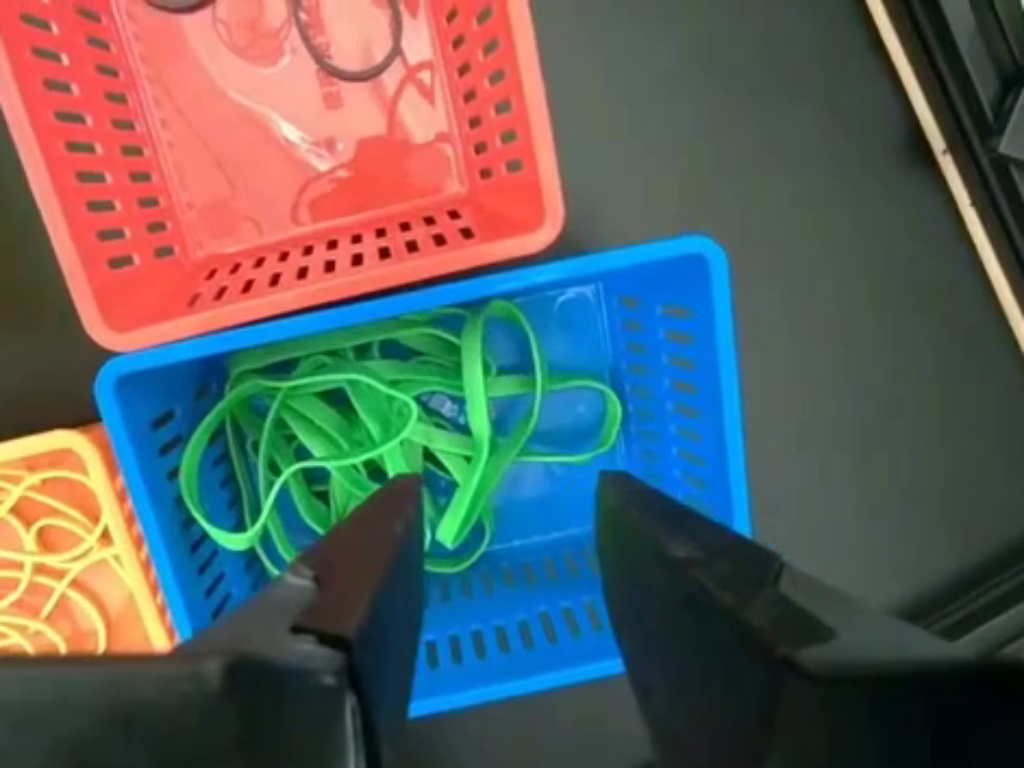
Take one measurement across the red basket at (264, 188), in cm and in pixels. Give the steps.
True size ≈ 11.4 cm
Edge pixels: (29, 179), (543, 85)
Size in the image = √((543 - 29)² + (179 - 85)²) = 523 px
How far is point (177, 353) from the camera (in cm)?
16.4
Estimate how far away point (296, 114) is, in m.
0.204
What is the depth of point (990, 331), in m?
0.238
